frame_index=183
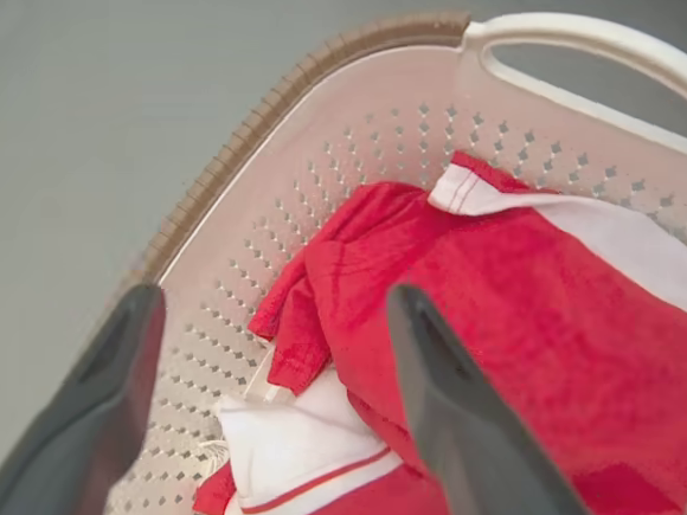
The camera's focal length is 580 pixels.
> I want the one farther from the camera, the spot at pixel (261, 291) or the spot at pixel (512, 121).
The spot at pixel (261, 291)
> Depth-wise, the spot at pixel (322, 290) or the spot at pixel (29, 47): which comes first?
The spot at pixel (322, 290)
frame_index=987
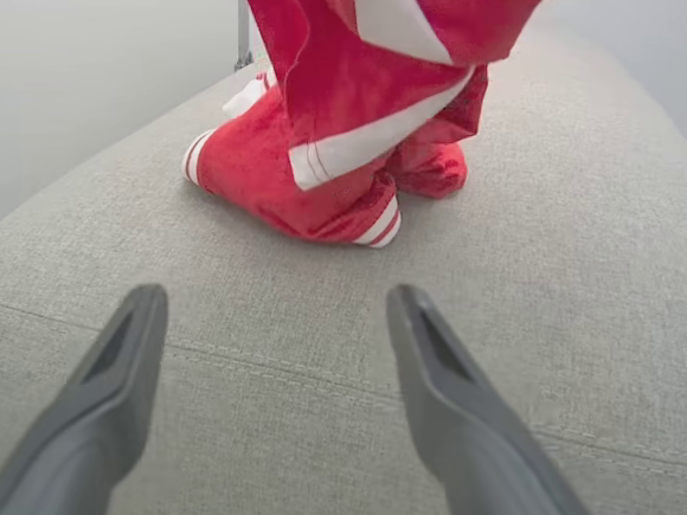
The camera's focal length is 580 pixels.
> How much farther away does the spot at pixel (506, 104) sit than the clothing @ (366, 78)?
Approx. 29.9 cm
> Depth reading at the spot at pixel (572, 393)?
Approx. 26.5 cm
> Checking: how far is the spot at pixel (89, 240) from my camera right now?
Approx. 34.1 cm
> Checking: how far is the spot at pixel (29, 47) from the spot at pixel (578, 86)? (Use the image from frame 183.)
Approx. 44.4 cm
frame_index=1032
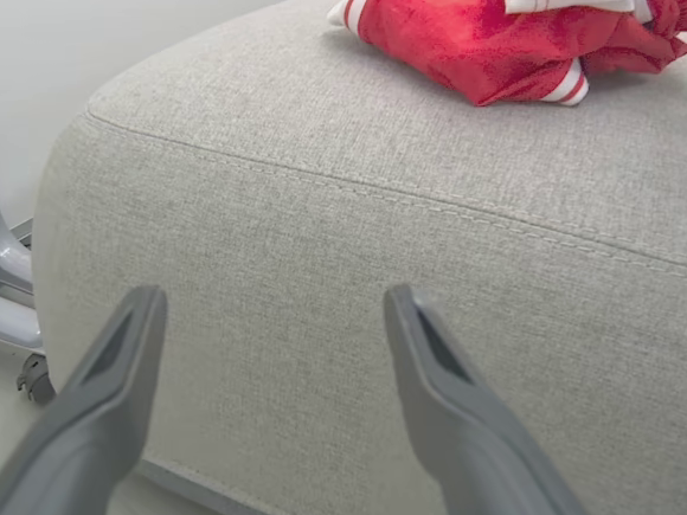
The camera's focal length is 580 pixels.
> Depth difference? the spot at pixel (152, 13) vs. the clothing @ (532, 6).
Approx. 52.8 cm
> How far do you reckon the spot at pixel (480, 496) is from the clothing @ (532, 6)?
Approx. 24.9 cm
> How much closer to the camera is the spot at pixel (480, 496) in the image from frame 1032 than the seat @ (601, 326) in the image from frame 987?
22.7 cm
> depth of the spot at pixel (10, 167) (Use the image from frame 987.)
Approx. 72.8 cm
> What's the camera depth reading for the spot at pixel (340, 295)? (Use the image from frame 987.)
Approx. 30.0 cm
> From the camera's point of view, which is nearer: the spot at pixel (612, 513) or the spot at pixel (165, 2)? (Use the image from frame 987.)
The spot at pixel (612, 513)
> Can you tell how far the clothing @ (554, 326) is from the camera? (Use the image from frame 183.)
Approx. 26.4 cm
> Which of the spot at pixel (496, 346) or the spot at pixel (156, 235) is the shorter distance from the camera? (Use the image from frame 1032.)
The spot at pixel (496, 346)
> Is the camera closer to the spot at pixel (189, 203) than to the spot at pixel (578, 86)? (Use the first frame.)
Yes
